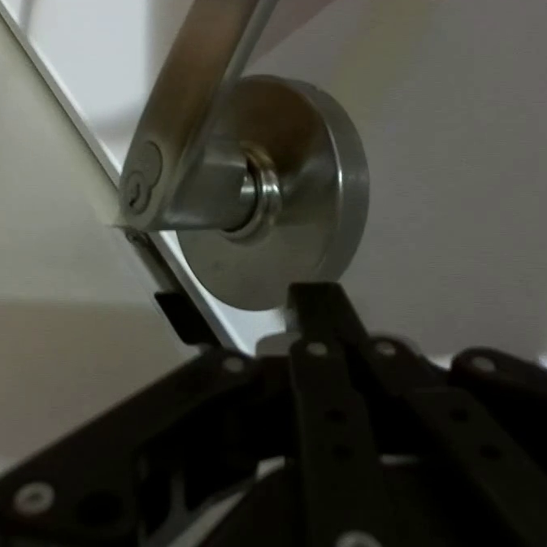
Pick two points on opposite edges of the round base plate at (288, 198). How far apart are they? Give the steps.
Actual span ≈ 8.7 cm
Edges: (243, 308), (321, 91)
Apparent span = sqrt((321 - 243)^2 + (308 - 91)^2) = 231 px
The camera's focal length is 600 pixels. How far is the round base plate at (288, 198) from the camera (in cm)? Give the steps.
Distance from the camera = focal length * actual span / apparent span = 600 * 8.7 / 231 = 22.6 cm
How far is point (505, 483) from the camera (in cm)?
8.0
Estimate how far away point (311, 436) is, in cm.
9.2
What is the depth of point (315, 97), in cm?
20.8
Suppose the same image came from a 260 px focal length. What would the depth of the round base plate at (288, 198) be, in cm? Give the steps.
Distance from the camera = focal length * actual span / apparent span = 260 * 8.7 / 231 = 9.8 cm
